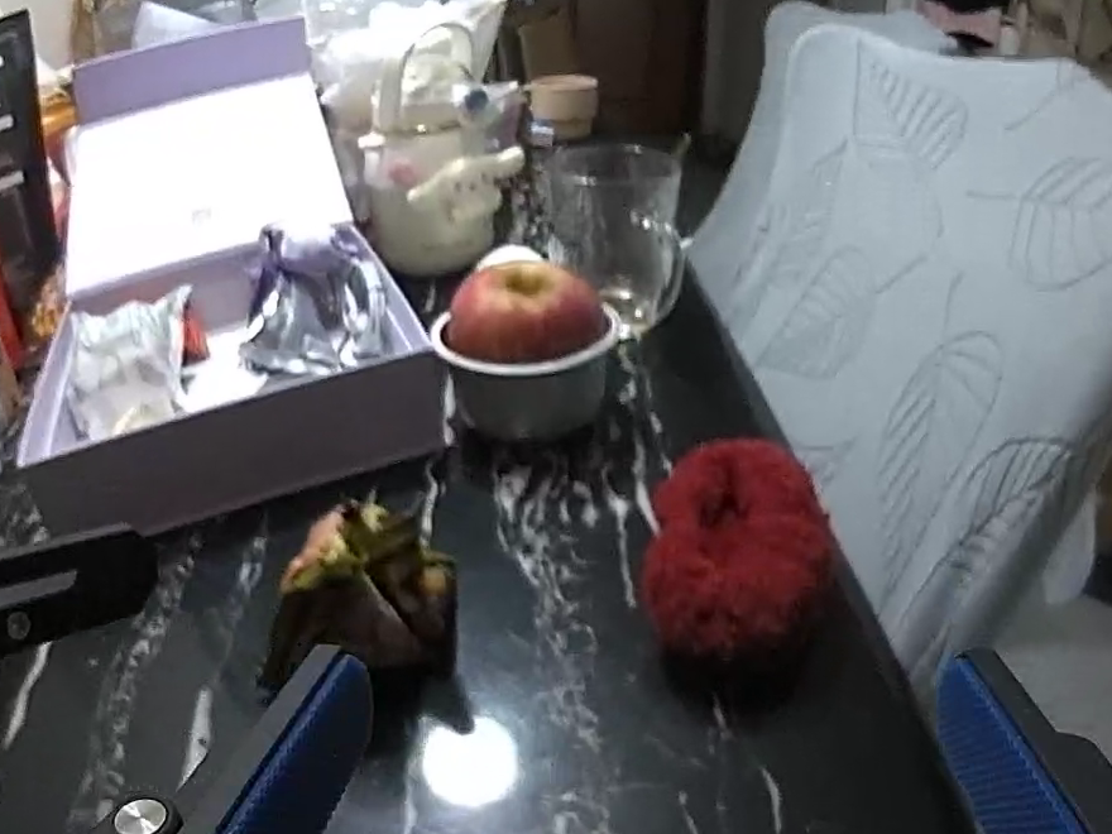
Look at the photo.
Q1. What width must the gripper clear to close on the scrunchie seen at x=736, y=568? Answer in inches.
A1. 2.7 inches

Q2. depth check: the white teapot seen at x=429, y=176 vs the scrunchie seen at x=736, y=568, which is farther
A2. the white teapot

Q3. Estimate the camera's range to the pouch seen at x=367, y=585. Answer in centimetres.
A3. 24.2 centimetres

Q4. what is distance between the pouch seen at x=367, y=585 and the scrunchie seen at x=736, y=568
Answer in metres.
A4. 0.127 metres

